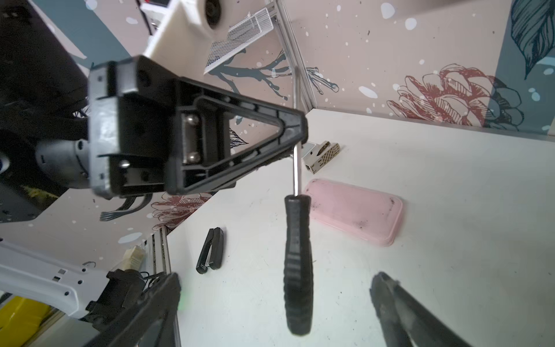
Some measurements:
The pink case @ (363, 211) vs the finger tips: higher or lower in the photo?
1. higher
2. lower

1. higher

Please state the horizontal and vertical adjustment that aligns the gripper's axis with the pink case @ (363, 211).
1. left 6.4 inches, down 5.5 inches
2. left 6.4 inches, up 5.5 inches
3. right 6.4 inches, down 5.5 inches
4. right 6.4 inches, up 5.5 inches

3. right 6.4 inches, down 5.5 inches

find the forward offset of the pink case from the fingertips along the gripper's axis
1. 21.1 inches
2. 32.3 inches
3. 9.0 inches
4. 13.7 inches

3. 9.0 inches

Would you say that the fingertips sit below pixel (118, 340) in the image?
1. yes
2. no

2. no

